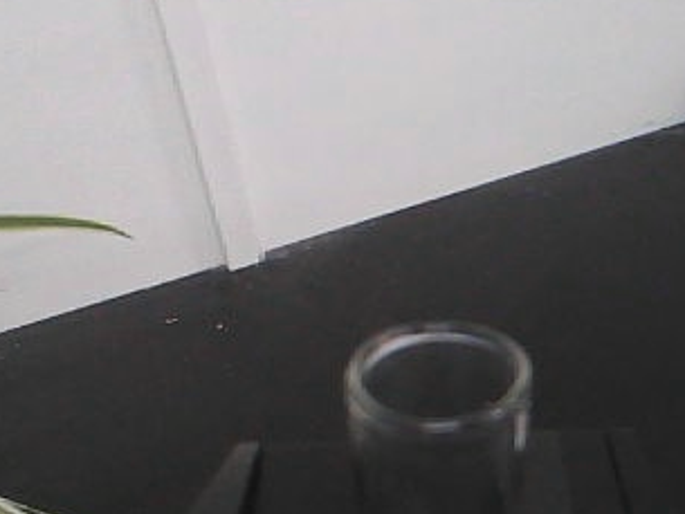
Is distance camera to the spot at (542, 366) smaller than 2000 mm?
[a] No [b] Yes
b
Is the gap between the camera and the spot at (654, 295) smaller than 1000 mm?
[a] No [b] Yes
b
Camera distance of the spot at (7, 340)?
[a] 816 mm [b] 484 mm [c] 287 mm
a
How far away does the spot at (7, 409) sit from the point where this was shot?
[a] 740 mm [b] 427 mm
a
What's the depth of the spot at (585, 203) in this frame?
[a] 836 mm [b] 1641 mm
a
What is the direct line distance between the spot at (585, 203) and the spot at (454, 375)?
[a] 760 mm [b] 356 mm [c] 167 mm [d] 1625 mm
a
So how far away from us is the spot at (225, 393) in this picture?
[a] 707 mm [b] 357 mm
a
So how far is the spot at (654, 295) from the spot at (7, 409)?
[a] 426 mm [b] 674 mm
a
